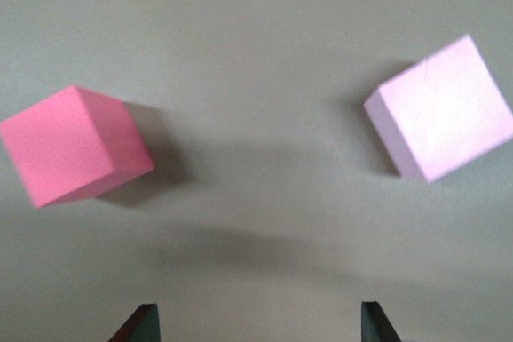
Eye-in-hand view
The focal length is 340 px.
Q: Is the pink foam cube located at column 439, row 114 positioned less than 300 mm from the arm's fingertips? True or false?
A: True.
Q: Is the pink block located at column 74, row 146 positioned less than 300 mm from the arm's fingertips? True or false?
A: True.
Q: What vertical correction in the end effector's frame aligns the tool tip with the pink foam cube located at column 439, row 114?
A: Up: 96 mm.
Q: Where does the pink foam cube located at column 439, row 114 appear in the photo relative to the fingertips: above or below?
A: Above.
